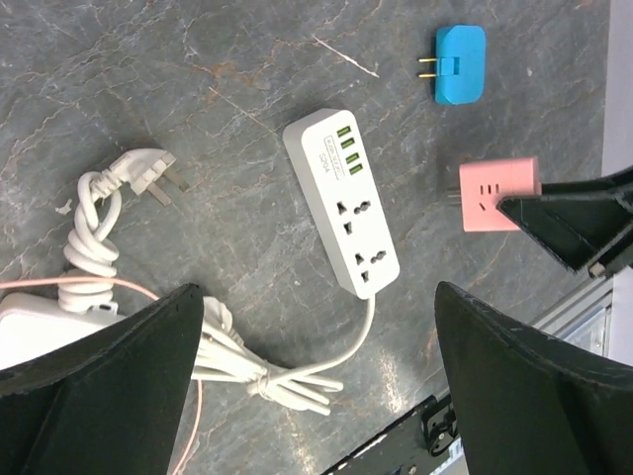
Prompt: Note to self: check how much farther the spot at pixel (404,222) is from the camera than the white socket strip at pixel (345,213).
Response: 8cm

Prompt: I'd like the distance from the camera to the blue plug at pixel (460,64).
Response: 37cm

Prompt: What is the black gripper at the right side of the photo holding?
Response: A pink plug-in cube

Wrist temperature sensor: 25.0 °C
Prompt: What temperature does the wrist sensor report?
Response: The wrist sensor reports 25.0 °C.

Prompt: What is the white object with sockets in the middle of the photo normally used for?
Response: Powering electrical devices

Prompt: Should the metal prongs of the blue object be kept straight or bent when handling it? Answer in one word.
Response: Straight

